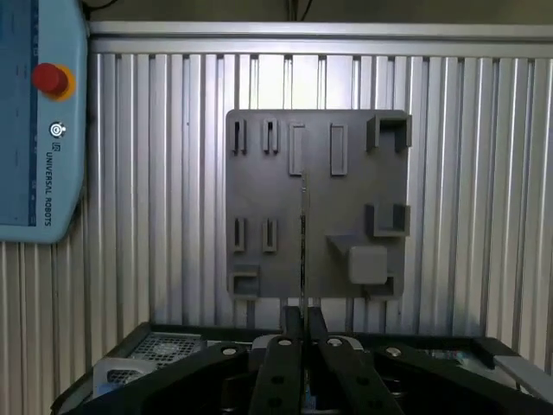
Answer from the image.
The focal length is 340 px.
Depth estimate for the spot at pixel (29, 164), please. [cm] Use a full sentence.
In this image, the depth of the spot at pixel (29, 164) is roughly 36.8 centimetres.
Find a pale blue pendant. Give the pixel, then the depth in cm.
(39, 121), 36.1 centimetres
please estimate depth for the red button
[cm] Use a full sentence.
From the viewpoint of this photo, the red button is 34.5 centimetres away.
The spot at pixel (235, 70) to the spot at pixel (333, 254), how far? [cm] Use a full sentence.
The straight-line distance between the spot at pixel (235, 70) and the spot at pixel (333, 254) is 24.2 centimetres.
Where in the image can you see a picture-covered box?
I don't see the picture-covered box anywhere in the frame.
